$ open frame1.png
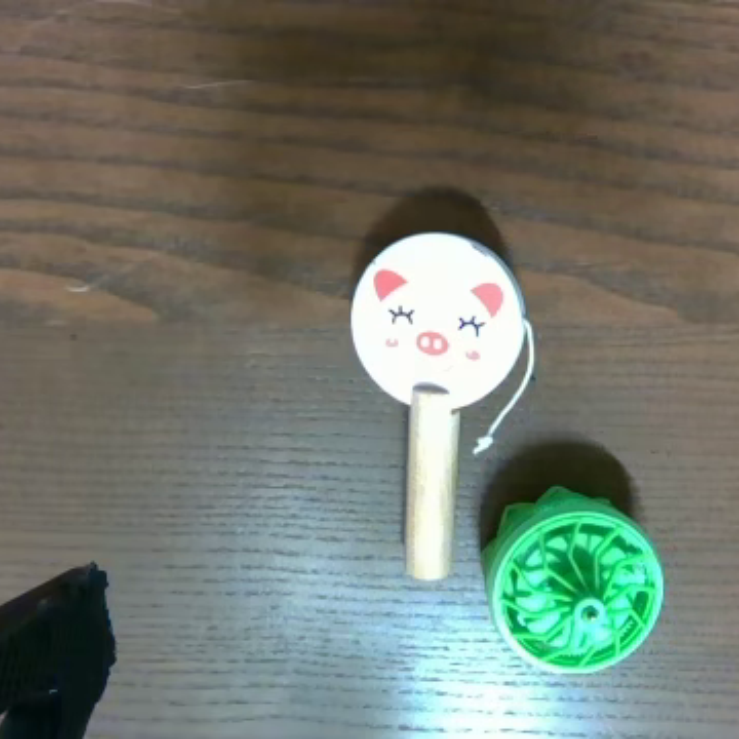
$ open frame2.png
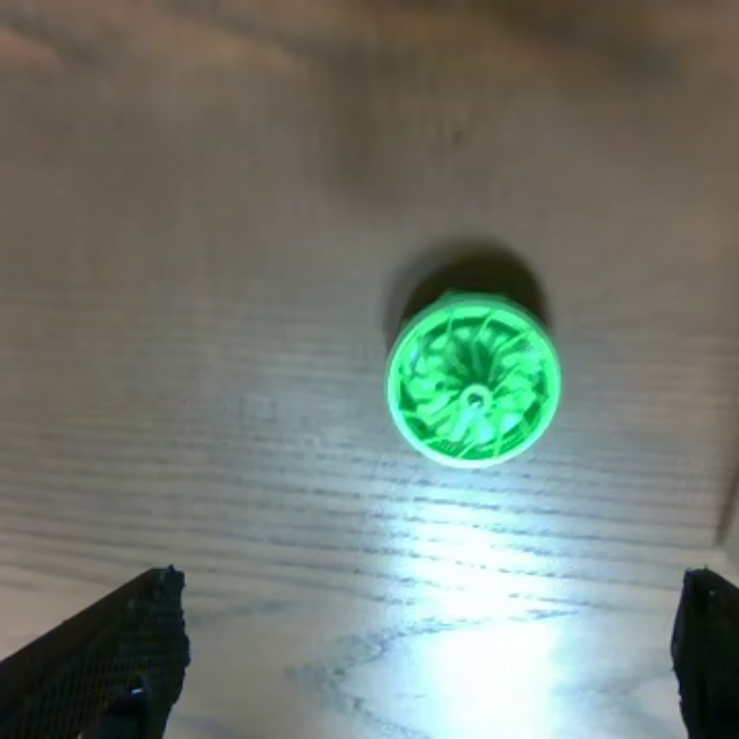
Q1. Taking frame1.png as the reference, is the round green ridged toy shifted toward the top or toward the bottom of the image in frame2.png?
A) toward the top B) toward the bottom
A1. A) toward the top

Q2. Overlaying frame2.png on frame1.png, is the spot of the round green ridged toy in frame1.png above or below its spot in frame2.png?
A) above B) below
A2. B) below

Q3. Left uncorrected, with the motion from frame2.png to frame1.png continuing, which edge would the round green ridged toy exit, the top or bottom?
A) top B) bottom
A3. B) bottom

